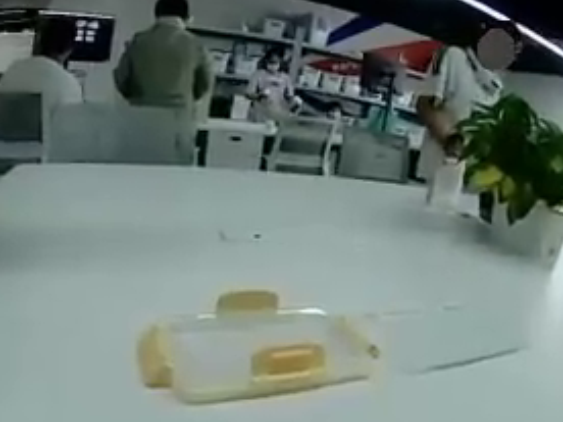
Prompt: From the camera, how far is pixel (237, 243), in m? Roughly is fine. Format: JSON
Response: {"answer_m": 0.63}

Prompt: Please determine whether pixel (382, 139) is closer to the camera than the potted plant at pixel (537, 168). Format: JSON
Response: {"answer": false}

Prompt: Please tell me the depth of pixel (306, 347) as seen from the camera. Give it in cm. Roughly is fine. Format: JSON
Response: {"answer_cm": 32}

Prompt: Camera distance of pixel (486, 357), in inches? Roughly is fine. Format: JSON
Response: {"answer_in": 15}

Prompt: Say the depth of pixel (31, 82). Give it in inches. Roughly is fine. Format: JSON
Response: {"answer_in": 74}

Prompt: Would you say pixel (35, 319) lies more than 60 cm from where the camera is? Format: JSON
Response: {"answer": false}

